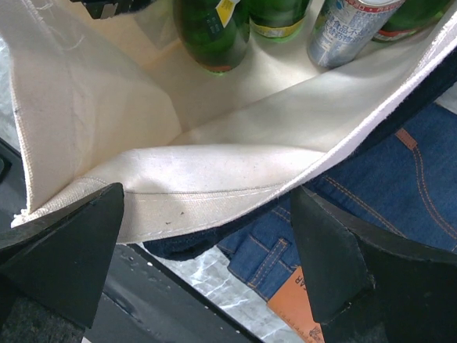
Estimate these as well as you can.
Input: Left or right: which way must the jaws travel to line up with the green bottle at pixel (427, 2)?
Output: Right
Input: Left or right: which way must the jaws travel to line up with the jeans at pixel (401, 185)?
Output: Right
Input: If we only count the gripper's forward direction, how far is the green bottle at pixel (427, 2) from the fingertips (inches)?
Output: 6.8 inches
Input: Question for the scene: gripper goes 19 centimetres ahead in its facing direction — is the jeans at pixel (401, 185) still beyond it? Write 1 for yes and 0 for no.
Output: 0
